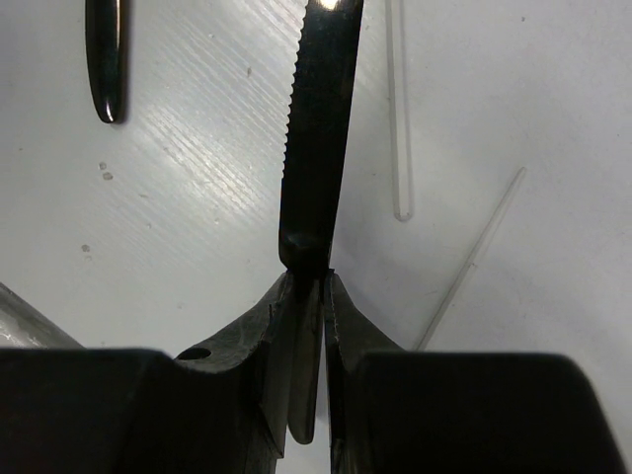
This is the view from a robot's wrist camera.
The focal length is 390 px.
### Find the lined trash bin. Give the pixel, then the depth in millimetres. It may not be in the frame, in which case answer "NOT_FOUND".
NOT_FOUND

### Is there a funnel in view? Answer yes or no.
No

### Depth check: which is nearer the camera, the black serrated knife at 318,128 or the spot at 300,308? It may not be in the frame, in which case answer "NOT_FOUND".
Closer: the black serrated knife at 318,128

